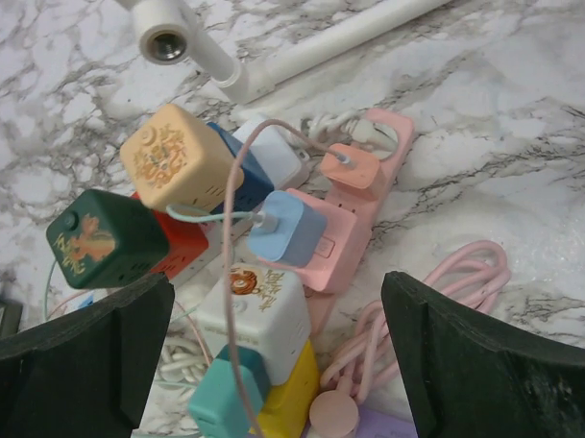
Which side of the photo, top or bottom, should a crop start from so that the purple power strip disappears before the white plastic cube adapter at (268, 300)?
Bottom
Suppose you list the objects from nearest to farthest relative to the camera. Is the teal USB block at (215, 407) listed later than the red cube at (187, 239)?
No
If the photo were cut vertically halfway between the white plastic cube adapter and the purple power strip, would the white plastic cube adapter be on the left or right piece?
Left
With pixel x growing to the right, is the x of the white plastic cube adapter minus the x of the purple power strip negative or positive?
Negative
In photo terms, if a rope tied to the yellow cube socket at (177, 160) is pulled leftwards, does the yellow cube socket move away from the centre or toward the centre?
Away from the centre
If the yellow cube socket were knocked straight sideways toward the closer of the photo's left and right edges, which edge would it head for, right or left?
Left
